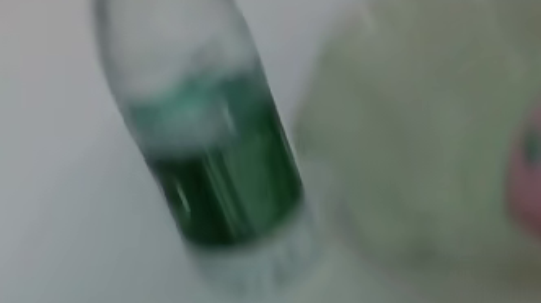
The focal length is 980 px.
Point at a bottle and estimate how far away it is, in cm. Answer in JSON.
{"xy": [183, 65], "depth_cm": 36.5}
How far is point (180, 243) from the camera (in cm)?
48.8
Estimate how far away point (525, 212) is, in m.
0.383
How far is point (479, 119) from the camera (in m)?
0.462
